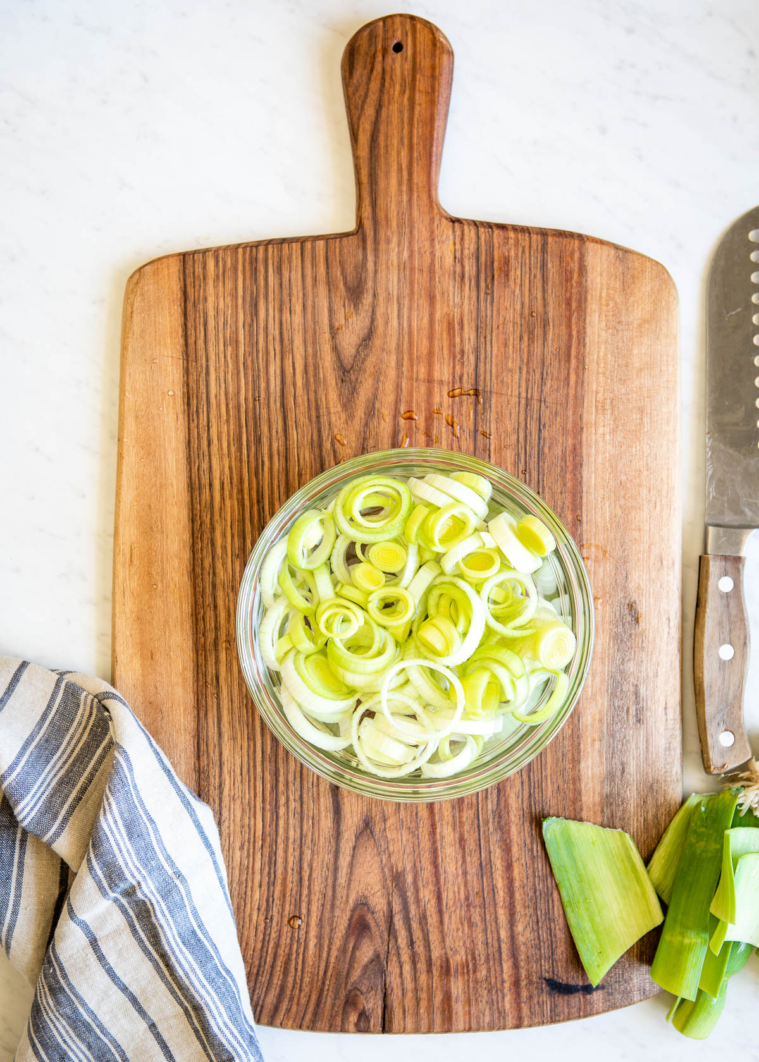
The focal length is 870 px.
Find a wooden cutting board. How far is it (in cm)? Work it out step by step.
Location: (329, 401)
Edge pixels: (381, 23), (425, 1026)
Span in pixels = √((425 − 381)² + (1026 − 23)²) = 1004 px
Actual span ≈ 54.7 cm
Distance from the camera = focal length × actual span ÷ span in pixels = 870 × 54.7 ÷ 1004 = 47.4 cm
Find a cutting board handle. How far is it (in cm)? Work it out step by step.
Location: (398, 119)
Edge pixels: (396, 232), (400, 15)
Span in pixels = √((400 − 396)² + (232 − 15)²) = 217 px
Actual span ≈ 11.8 cm
Distance from the camera = focal length × actual span ÷ span in pixels = 870 × 11.8 ÷ 217 = 47.3 cm
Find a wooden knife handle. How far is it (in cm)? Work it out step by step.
Location: (721, 663)
Edge pixels: (721, 557), (721, 773)
Span in pixels = 773 − 557 = 216 px
Actual span ≈ 11.9 cm
Distance from the camera = focal length × actual span ÷ span in pixels = 870 × 11.9 ÷ 216 = 47.9 cm
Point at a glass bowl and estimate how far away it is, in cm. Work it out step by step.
Location: (549, 576)
Edge pixels: (295, 754), (543, 502)
Span in pixels = √((543 − 295)² + (754 − 502)²) = 354 px
Actual span ≈ 17.5 cm
Distance from the camera = focal length × actual span ÷ span in pixels = 870 × 17.5 ÷ 354 = 43.0 cm
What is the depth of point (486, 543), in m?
0.39
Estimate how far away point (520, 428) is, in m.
0.47
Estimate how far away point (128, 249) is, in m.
0.50
